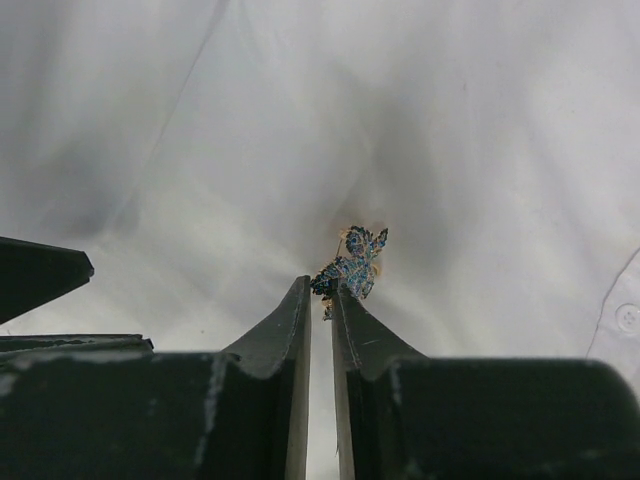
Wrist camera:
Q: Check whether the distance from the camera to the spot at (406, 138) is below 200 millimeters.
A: Yes
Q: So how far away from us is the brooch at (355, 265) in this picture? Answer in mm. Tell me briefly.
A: The brooch at (355, 265) sits about 159 millimeters away.
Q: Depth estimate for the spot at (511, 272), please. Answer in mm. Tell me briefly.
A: 162 millimeters.
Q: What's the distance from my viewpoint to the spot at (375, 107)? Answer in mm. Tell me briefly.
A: About 150 millimeters from the camera.
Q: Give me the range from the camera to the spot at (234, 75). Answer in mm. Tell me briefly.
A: Its depth is about 150 millimeters.
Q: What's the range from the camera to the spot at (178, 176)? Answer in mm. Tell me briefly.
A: Depth: 159 millimeters.
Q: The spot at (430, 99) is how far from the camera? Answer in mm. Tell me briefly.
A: 150 millimeters from the camera.
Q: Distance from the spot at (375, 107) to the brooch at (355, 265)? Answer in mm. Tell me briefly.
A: Somewhere around 62 millimeters.
